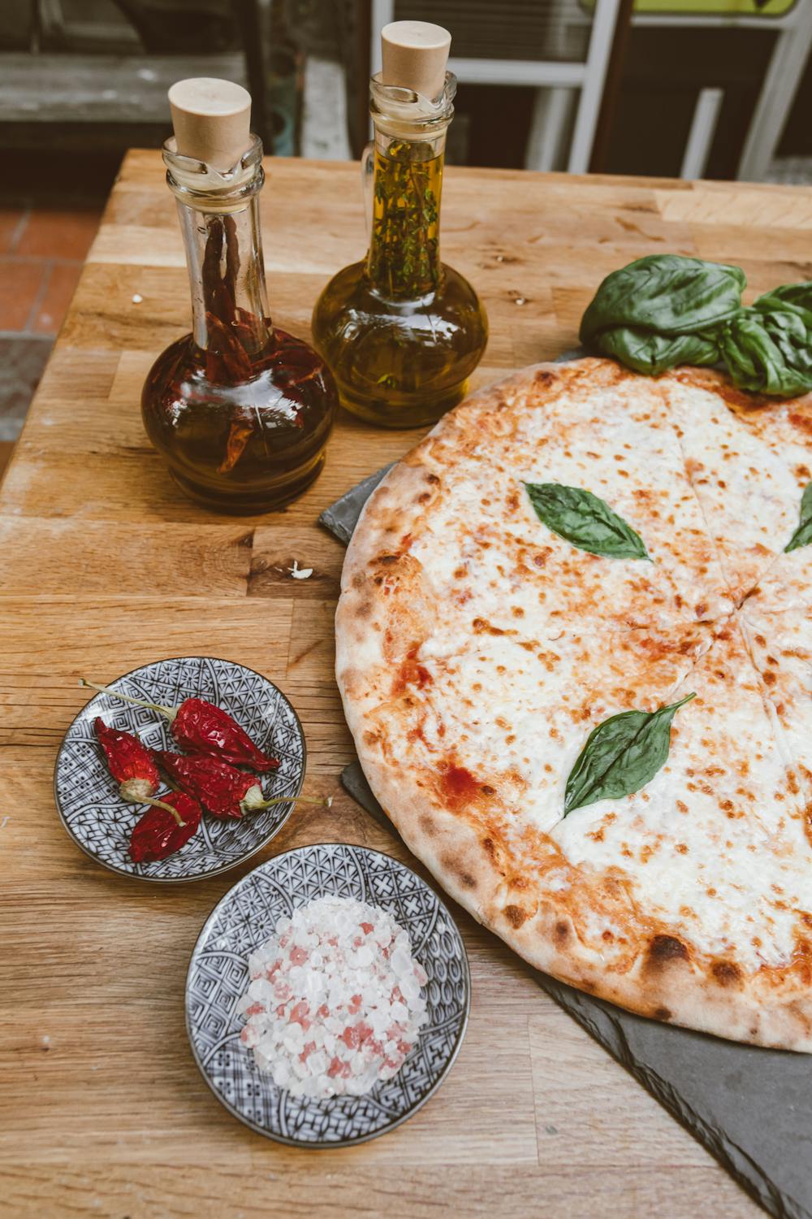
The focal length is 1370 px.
1. Work out how far point (x=543, y=328) is from the camera's viewpoint.
695 mm.
2. What's the camera's distance to the glass bottle with cork at (x=233, y=349)?
523 mm.
3. Is the patterned ceramic plate at (x=233, y=980) less than 700 mm away from where the picture was taken?
Yes.
4. What distance separates point (x=708, y=453) from the camera?
603 mm.
5. Order the olive oil bottle at (x=404, y=275) and the cork stopper at (x=211, y=119) by distance to the camera: which is closest?
The cork stopper.
6. Give the 3D distance separating the patterned ceramic plate at (x=233, y=980) and the olive oil bottle at (x=404, y=275).
297 mm.
7. Estimate how far from the lens point (x=410, y=190) is.
540 mm.
8. I'd like the distance from the camera to point (x=769, y=416).
618 mm.
